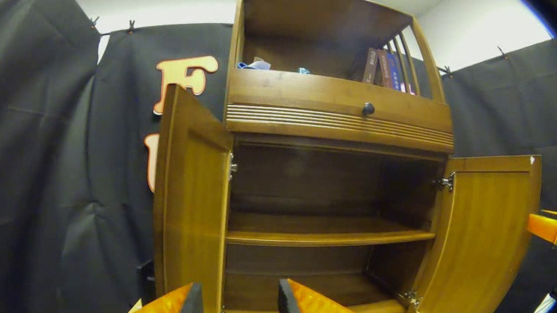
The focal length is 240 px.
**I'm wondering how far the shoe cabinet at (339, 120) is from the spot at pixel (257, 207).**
about 18.0 in

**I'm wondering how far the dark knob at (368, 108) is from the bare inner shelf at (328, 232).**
about 12.8 in

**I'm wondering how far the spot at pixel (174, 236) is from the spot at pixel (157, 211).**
about 1.4 in

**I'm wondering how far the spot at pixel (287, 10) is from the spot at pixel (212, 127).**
about 26.9 in

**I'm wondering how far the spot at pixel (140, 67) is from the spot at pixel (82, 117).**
about 14.9 in

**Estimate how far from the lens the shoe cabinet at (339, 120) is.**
about 18.0 in

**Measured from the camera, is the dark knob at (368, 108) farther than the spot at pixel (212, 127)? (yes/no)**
yes

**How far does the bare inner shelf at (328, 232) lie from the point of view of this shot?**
about 20.9 in

